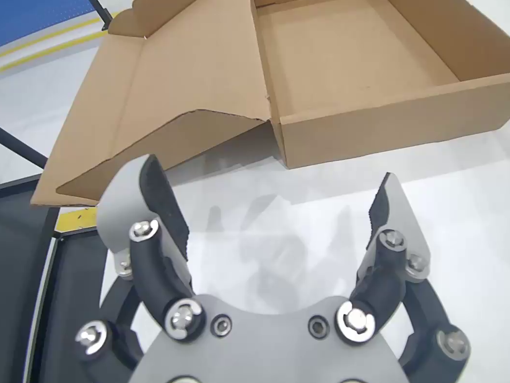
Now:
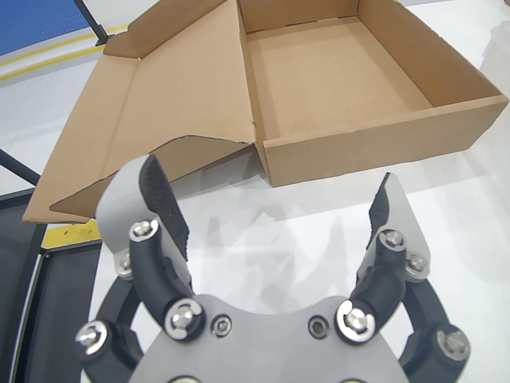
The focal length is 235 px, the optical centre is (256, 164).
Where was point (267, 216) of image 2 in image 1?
[282, 199]
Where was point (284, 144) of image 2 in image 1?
[302, 121]
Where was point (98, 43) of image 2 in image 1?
[104, 27]
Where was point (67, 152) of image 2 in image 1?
[74, 135]
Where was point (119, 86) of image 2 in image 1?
[125, 66]
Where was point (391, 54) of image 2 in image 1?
[414, 26]
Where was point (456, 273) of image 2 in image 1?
[486, 260]
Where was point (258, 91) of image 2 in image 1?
[270, 68]
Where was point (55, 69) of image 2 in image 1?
[62, 55]
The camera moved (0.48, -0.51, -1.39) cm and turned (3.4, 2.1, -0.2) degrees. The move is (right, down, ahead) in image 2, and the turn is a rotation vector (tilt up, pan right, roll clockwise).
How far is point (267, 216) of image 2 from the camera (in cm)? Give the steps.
In image 1: (282, 199)
Lens distortion: small
With the camera's turn undone = (282, 199) rotated by (-3.4, -2.1, 0.2) degrees = (273, 213)
Disparity in x = 273 - 267 = 6 px, too small to triangulate
Depth ≈ 22.9 cm
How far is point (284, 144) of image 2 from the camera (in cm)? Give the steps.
In image 1: (302, 121)
Lens distortion: small
With the camera's turn undone = (302, 121) rotated by (-3.4, -2.1, 0.2) degrees = (293, 136)
Disparity in x = 293 - 284 = 9 px, too small to triangulate
Depth ≈ 18.9 cm
